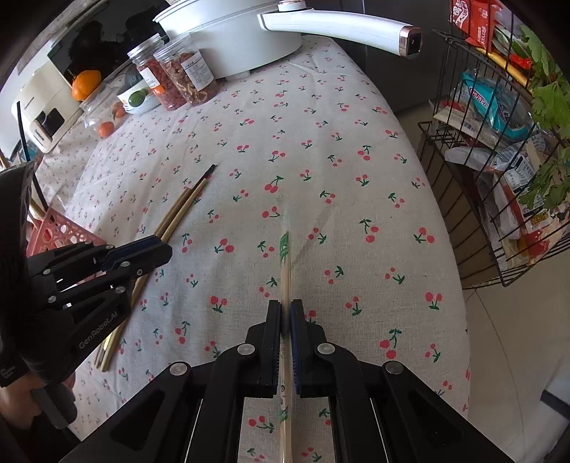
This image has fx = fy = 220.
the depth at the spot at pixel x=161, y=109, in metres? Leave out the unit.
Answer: 0.298
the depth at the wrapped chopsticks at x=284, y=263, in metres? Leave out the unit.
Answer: 0.143
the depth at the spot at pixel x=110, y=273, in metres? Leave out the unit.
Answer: 0.109
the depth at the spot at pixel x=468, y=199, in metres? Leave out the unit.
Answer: 0.234
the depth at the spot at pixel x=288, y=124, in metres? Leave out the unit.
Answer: 0.204
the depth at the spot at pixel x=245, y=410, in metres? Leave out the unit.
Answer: 0.118
